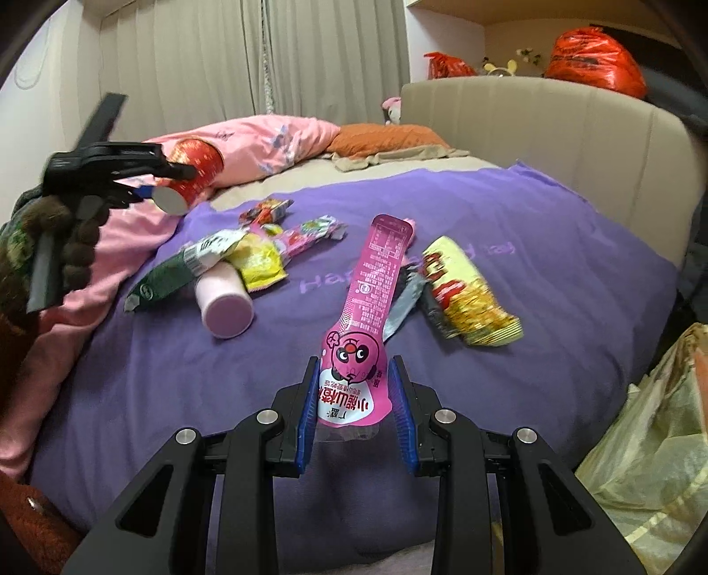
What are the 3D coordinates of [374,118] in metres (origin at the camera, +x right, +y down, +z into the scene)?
(0.159, -1.354, 1.889)

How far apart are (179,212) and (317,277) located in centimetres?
18.4

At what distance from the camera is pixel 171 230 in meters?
0.457

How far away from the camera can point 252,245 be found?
12.30 inches

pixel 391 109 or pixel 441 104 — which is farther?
pixel 391 109

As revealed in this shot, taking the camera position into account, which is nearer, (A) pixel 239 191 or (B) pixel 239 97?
(A) pixel 239 191

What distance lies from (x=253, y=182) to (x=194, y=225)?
1.216 ft

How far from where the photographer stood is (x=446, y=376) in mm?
177

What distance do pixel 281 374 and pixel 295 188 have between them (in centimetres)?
52.4

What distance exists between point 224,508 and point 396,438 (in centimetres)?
12.4

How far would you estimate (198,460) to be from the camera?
0.182ft

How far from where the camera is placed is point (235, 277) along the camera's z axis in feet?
0.818

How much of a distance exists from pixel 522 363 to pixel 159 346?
32.7cm

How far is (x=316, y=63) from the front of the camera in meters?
1.525

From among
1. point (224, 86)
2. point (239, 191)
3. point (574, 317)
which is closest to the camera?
point (574, 317)

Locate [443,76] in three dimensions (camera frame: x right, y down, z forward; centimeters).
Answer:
(44.3, -105.4, 101.3)

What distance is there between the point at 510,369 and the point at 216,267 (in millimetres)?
278

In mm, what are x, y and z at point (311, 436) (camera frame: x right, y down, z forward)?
(-14, 49, 80)

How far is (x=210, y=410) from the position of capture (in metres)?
0.166

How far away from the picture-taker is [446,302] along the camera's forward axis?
0.217 meters

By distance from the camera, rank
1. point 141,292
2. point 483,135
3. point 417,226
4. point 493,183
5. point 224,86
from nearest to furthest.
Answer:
1. point 141,292
2. point 417,226
3. point 493,183
4. point 483,135
5. point 224,86

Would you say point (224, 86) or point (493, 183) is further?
point (224, 86)

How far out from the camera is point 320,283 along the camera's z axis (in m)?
0.282
